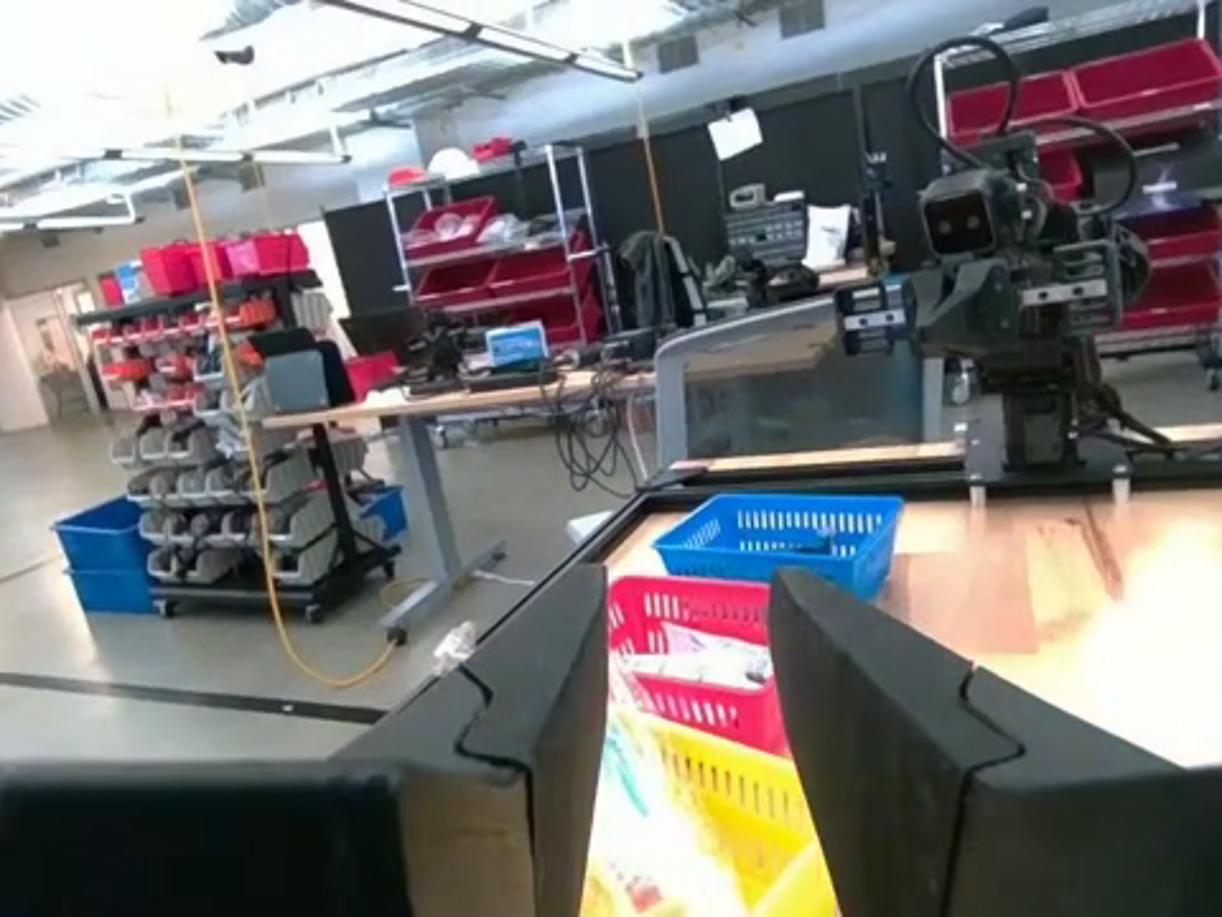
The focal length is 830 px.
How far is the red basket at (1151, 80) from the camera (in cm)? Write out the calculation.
Real size ≈ 26.6 cm
Edge pixels: (1144, 51), (1156, 110)
Size in the image = sqrt((1156 - 1144)^2 + (110 - 51)^2) = 60 px
Distance from the camera = focal length * real size / size in the image = 830 * 26.6 / 60 = 368.0 cm
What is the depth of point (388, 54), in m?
4.74
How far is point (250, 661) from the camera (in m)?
2.90
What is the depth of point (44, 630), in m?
3.53
